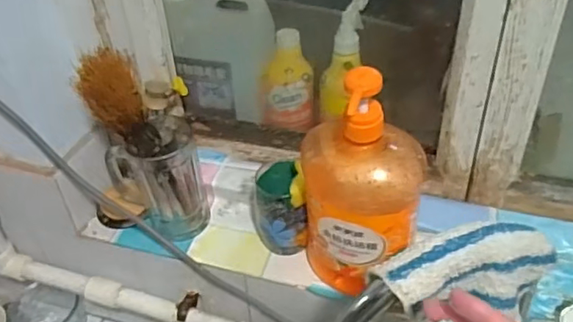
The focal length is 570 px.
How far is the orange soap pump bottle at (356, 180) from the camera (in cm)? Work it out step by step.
Opposite edges: (349, 70), (361, 292)
Real span ≈ 21.7 cm
Span in pixels = √((361 − 349)² + (292 − 70)²) = 222 px
Depth = focal length × real span / span in pixels = 570 × 21.7 / 222 = 55.7 cm
